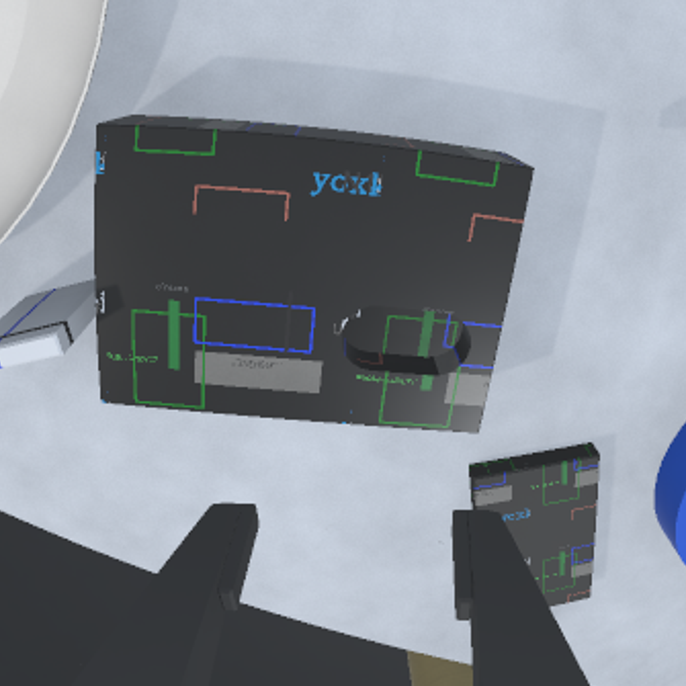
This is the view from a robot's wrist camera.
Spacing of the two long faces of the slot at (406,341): 21 millimeters
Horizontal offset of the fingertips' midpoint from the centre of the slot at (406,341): 22 millimeters
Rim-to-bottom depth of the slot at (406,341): 14 millimeters
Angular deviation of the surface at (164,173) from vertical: 90 deg
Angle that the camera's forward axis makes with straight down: 23 deg
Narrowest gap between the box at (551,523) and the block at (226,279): 36 millimeters
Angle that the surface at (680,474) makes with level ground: 89 deg
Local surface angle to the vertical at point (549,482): 90 deg
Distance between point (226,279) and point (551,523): 169 millimeters
